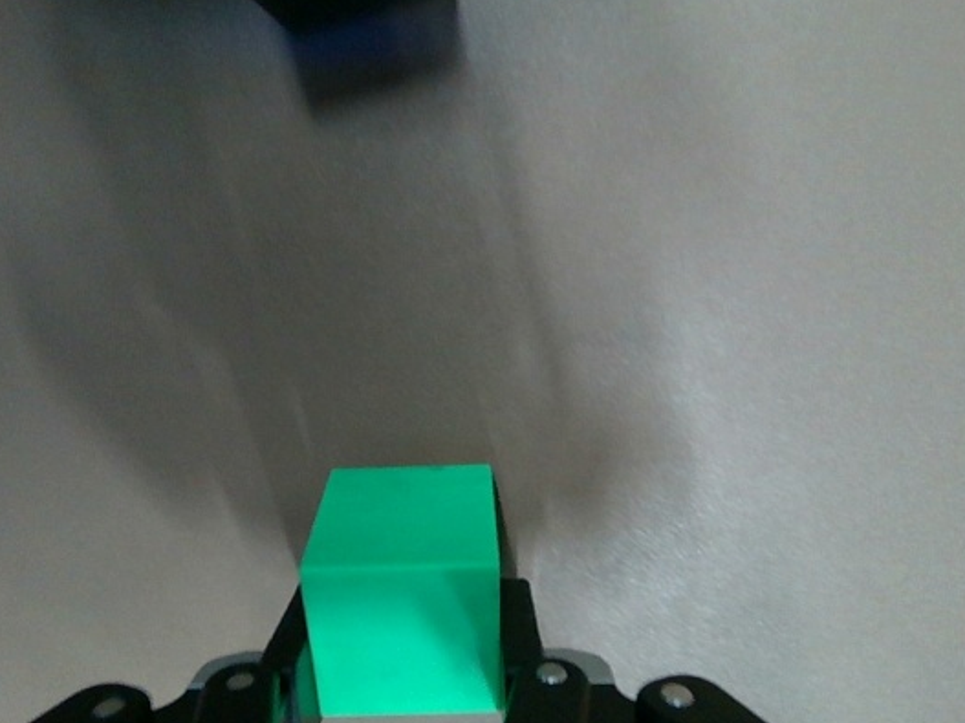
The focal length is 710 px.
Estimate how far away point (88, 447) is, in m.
0.167
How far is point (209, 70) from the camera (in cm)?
14.9
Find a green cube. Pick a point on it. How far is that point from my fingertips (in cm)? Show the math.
Where the fingertips would meet: at (413, 615), depth ≈ 16.4 cm
Green cube: at (401, 566), depth ≈ 12.5 cm
Forward = object depth - fingertip depth = 12.5 - 16.4 = -3.9 cm
Right of the fingertips ≈ 0.0 cm
Down from the fingertips ≈ -2.3 cm
Total distance = √(forward² + right² + down²) = √((-3.9)² + 0.0² + (-2.3)²) = 4.5 cm
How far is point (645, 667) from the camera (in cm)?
16.4
